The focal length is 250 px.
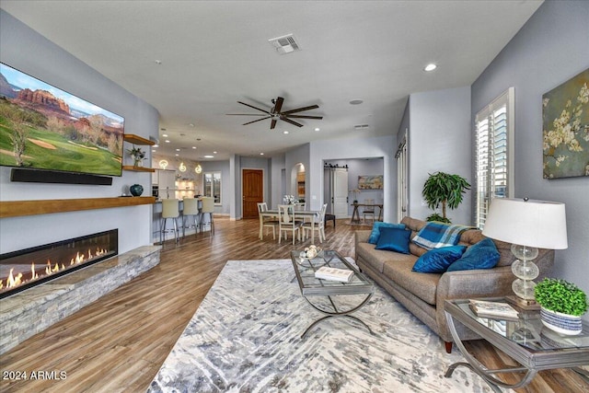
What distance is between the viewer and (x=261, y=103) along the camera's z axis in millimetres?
4812

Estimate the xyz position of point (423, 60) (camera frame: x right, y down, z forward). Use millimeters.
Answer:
(1672, -1762, 3248)

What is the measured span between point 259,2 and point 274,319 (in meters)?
2.96

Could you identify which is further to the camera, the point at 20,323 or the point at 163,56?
the point at 163,56

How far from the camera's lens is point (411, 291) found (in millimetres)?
2336

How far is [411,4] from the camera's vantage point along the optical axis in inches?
88.6

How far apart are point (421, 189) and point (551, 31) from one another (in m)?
2.46

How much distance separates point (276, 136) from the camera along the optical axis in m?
7.60

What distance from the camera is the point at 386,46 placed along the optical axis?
2939mm

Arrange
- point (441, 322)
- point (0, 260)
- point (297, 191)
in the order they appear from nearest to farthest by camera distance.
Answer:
point (441, 322)
point (0, 260)
point (297, 191)

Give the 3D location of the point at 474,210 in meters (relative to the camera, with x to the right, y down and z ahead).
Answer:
(2.79, 0.21, 3.89)

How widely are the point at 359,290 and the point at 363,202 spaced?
32.5 feet

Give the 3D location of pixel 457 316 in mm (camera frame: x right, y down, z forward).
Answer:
(1045, 765, 1606)

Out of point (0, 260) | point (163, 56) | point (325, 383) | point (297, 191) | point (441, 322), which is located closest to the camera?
point (325, 383)

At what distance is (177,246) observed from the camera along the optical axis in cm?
598

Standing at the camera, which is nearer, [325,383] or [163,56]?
[325,383]

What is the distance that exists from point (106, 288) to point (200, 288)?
1118mm

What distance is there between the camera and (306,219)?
6703mm

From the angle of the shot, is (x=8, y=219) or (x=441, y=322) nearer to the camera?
(x=441, y=322)

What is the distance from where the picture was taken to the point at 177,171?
11.6 meters

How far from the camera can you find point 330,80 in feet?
12.7

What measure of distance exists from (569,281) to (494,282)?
637 mm

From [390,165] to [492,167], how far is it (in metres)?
4.59
